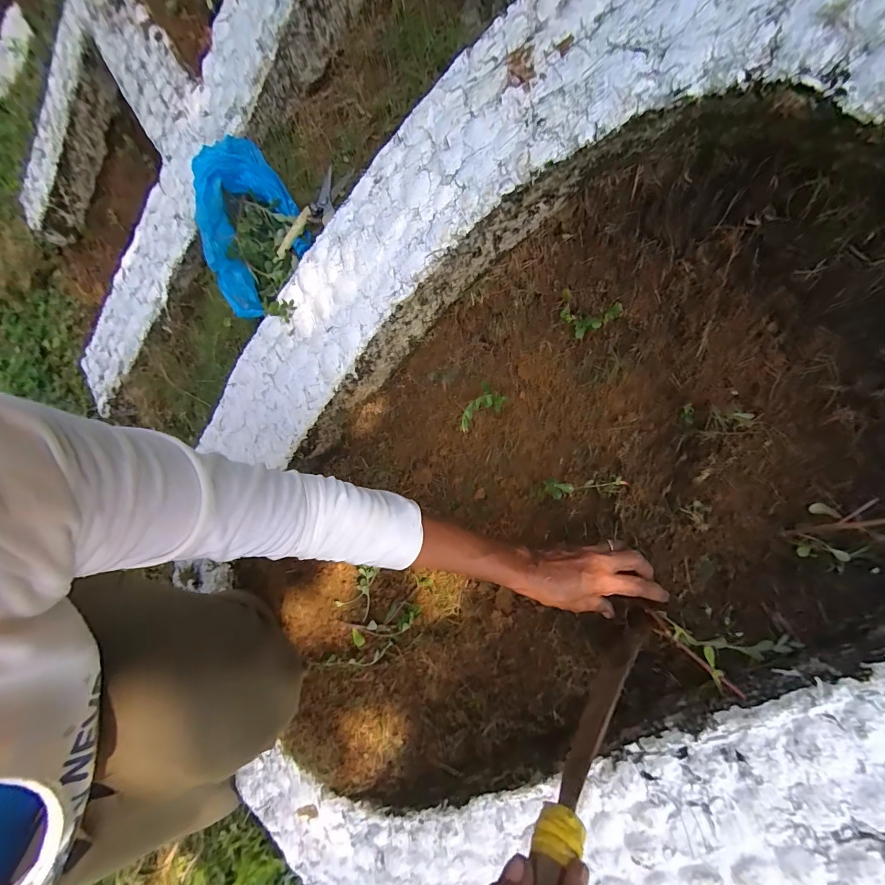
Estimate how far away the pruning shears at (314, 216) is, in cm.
61.6
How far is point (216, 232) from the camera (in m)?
0.516
